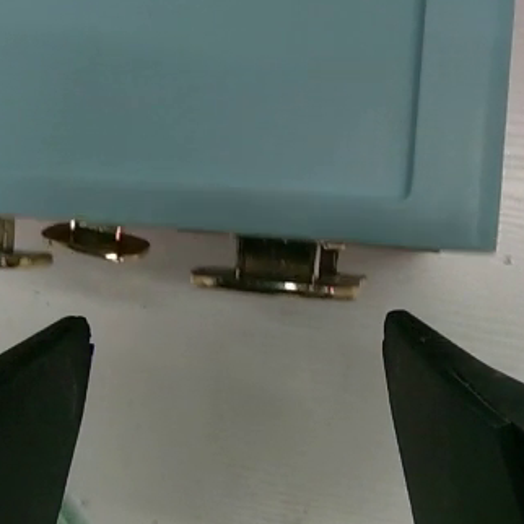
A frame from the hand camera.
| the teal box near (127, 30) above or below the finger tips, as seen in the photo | above |
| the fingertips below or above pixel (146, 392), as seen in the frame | above |
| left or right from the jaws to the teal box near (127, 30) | left |
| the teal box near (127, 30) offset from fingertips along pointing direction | 3 centimetres |
